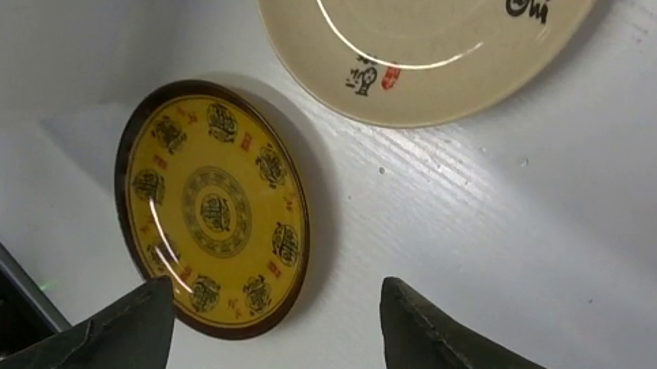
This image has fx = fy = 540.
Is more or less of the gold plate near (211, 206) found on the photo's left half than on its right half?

more

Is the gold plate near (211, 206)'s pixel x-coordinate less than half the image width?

yes

